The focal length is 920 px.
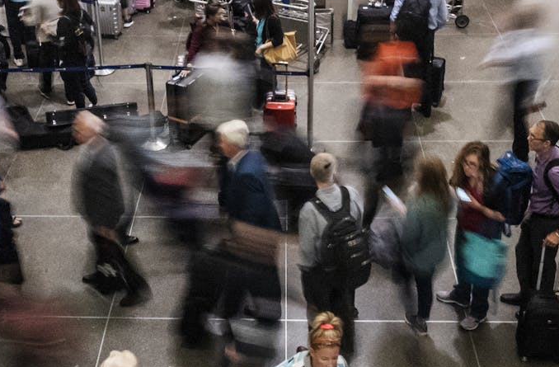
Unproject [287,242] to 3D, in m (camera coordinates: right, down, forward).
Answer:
(0.07, 0.51, 8.00)

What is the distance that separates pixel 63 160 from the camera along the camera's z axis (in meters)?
9.44

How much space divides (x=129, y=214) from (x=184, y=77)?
209 cm

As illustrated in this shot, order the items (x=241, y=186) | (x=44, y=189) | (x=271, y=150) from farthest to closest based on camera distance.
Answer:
1. (x=44, y=189)
2. (x=271, y=150)
3. (x=241, y=186)

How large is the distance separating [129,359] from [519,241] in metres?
3.50

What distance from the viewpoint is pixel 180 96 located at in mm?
9472

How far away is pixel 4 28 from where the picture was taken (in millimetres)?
11698

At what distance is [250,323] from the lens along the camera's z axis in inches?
244

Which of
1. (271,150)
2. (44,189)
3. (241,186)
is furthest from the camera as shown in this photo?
(44,189)

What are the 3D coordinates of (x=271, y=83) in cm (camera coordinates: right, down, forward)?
(-8, -104, 968)

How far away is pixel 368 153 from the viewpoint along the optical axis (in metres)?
8.62

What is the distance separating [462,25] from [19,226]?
7261 millimetres

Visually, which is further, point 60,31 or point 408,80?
point 60,31

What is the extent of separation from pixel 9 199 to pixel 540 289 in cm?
493

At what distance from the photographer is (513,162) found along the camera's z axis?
21.4 ft

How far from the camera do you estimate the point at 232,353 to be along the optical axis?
20.2ft

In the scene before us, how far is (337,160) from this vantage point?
903cm

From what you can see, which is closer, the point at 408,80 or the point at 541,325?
the point at 541,325

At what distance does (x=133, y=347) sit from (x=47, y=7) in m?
4.81

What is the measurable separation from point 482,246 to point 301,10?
19.5 ft

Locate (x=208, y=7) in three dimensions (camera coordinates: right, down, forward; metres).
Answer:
(-0.72, -1.78, 9.35)

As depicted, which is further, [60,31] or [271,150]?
[60,31]

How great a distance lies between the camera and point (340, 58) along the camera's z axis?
12.0m
